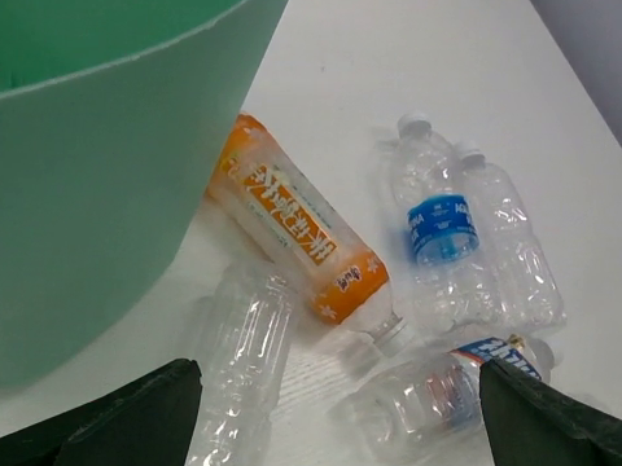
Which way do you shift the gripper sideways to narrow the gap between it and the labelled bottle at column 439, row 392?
right
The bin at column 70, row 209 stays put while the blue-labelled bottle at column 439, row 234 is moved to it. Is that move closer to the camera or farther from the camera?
closer
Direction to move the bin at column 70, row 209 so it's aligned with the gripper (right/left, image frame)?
right
